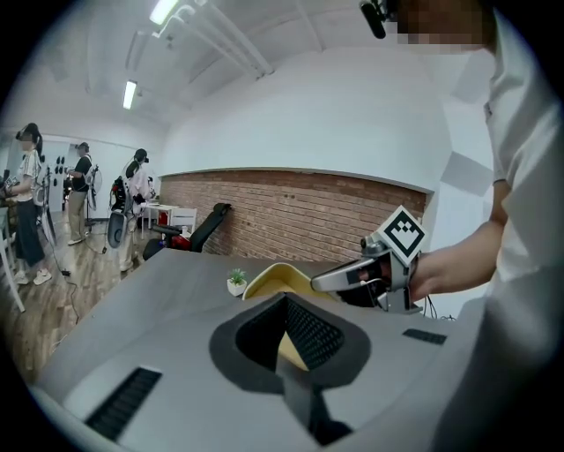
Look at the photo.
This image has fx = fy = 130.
> Would the tan container at (275, 277) be farther from the viewpoint than pixel (215, 226)? Yes or no?
No
> How far from the camera would you say pixel (219, 250) is? Don't use digits.
One hundred seventy-two centimetres
> checking depth order, pixel (241, 124) or pixel (319, 179) nearer the camera?
Pixel (319, 179)
> What's the distance from my viewpoint to pixel (285, 192)? Don't use digits.
One hundred twenty-four centimetres
> Guess how far pixel (283, 173) is from the lens. Don't use digits.
One hundred twenty-four centimetres
